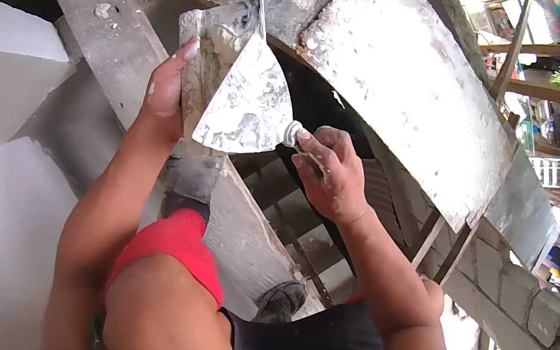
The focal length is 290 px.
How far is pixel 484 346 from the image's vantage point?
100.76 inches

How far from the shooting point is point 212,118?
294 mm

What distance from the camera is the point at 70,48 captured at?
1.592ft

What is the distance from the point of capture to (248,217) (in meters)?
0.662

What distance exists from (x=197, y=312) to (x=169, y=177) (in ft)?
1.312

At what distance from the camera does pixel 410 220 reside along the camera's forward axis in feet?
6.529

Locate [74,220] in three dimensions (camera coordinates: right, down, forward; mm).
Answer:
(-250, 52, 287)

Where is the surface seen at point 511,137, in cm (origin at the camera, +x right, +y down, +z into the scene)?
(76.9, -13.6, 73.5)

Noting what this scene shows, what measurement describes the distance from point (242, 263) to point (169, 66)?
515mm

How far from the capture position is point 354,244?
40.8cm

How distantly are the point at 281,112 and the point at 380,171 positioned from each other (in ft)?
5.672

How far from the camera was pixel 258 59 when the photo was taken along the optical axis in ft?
1.061

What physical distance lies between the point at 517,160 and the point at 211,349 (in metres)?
1.063

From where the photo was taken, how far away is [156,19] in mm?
542

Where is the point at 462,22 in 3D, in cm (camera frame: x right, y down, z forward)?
(58.9, -50.2, 71.0)

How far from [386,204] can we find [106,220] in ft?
6.469

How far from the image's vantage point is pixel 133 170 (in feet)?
1.056

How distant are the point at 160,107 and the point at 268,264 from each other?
0.508 meters
